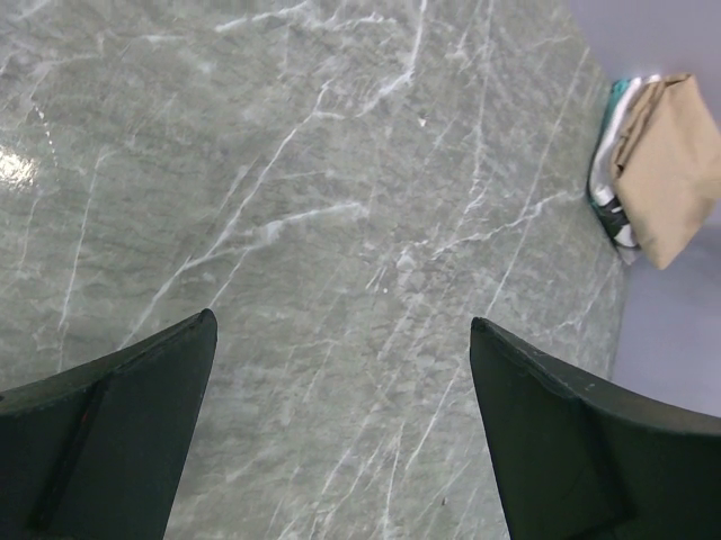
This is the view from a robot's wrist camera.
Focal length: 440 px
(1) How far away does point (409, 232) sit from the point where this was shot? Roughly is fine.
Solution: 40 centimetres
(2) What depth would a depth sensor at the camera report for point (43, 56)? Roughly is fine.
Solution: 22 centimetres
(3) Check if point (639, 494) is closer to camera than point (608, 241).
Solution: Yes
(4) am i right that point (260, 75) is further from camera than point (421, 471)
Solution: No
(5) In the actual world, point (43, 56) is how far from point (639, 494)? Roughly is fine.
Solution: 29 centimetres
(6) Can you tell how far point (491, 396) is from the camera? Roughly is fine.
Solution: 12 centimetres
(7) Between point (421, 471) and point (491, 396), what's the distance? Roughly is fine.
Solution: 35 centimetres
